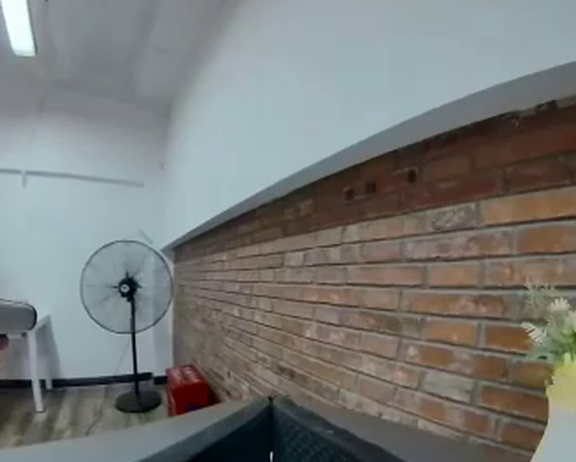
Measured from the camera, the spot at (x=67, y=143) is 2193 mm away.
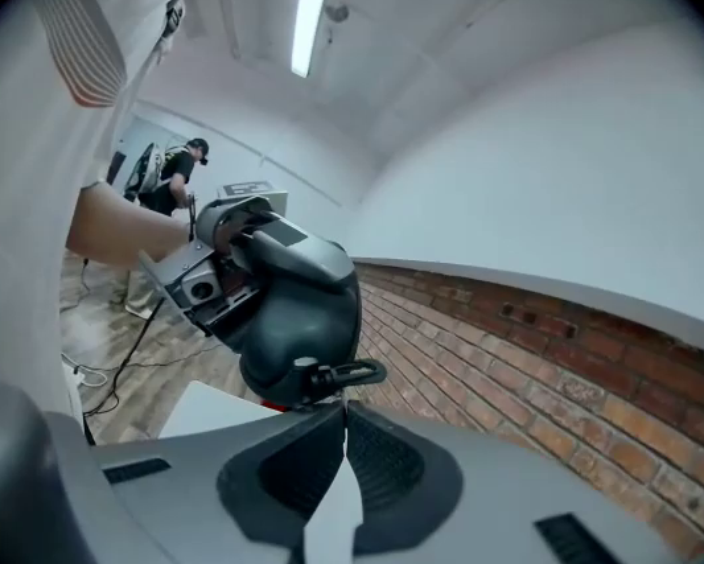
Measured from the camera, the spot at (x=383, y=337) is 970 mm away.
